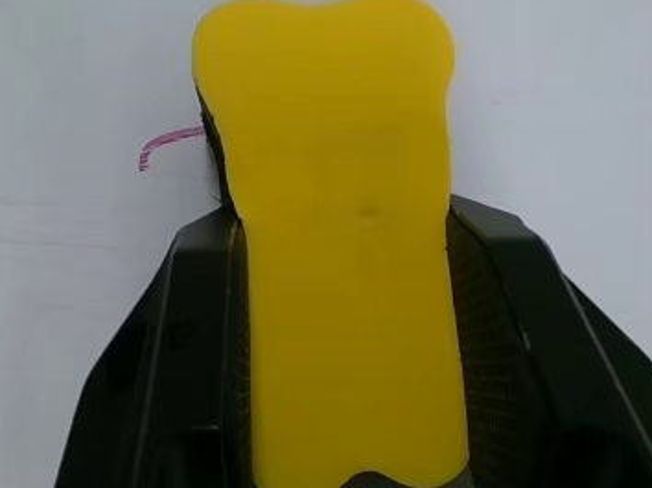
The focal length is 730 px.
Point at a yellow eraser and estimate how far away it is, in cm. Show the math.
Position in the image: (323, 94)
Edges: (320, 6), (342, 483)
Span in the image = √((342 - 320)² + (483 - 6)²) = 478 px
Actual span ≈ 6.1 cm
Distance from the camera = focal length · actual span / span in the image = 730 · 6.1 / 478 = 9.3 cm
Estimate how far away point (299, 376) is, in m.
0.087
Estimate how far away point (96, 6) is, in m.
0.133
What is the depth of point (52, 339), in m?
0.112
